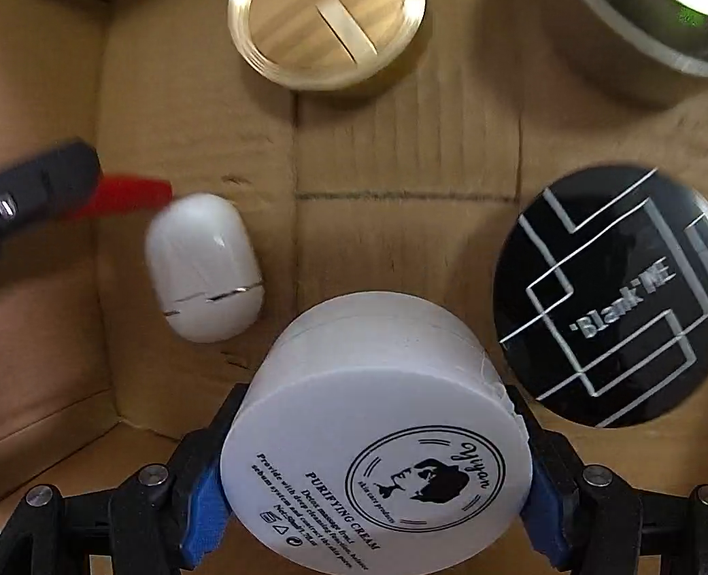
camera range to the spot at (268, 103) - 14.6 cm
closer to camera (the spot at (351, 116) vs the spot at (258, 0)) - the spot at (258, 0)
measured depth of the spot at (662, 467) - 12.1 cm
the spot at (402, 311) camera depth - 9.6 cm
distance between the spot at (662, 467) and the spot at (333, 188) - 16.8 cm
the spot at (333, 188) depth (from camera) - 14.6 cm
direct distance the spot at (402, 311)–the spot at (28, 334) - 16.7 cm
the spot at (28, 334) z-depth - 14.8 cm
